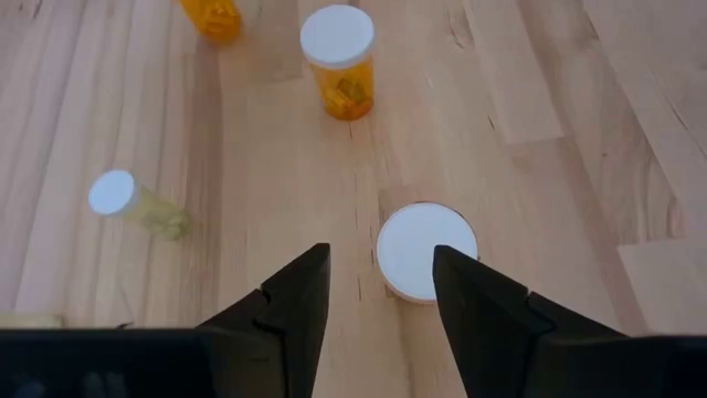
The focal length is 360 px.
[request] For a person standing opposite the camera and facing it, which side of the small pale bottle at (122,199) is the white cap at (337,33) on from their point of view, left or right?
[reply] Left.
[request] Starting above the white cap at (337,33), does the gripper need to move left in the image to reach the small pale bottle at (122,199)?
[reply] Yes.
